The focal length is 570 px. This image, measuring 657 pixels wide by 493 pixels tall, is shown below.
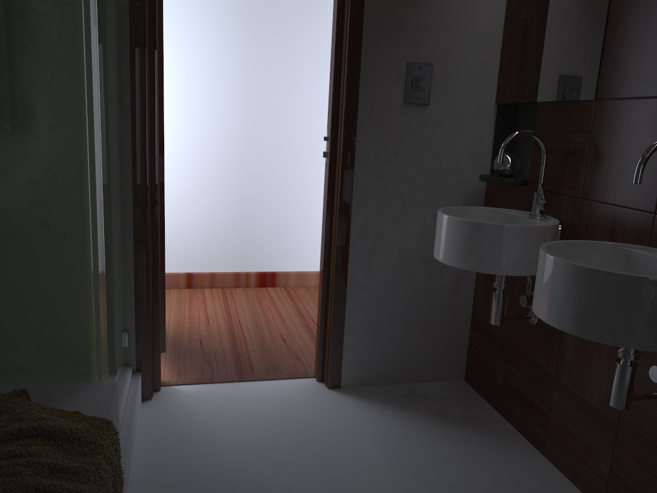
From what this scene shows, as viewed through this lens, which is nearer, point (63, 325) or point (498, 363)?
point (63, 325)

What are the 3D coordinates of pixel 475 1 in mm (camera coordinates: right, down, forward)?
(594, -991, 2304)

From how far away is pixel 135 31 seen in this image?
203 centimetres

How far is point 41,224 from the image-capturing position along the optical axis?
4.62ft

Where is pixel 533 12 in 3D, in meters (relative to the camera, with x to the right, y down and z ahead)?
(0.78, -0.89, 2.15)

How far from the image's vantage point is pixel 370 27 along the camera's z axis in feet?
7.31

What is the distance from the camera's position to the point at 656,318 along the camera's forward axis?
48.6 inches

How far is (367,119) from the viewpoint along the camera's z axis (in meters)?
2.31

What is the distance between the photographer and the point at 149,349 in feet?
7.54

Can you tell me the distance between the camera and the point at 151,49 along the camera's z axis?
2.13m

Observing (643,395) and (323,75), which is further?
(323,75)

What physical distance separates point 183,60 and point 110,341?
228cm

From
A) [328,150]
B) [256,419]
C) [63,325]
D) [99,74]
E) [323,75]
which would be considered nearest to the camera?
[63,325]

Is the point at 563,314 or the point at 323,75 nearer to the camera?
the point at 563,314

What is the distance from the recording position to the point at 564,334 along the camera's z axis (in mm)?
1977

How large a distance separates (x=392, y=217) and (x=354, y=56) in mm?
674

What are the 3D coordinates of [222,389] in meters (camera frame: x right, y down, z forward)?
(-0.46, 0.62, 2.47)

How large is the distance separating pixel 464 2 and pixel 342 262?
1166 millimetres

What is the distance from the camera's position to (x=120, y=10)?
201 centimetres

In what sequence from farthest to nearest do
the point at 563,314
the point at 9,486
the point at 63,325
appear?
the point at 63,325 → the point at 563,314 → the point at 9,486

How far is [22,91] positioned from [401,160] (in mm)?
1461

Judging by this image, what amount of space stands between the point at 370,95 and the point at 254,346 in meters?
1.41

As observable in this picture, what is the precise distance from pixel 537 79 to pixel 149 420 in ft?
6.43
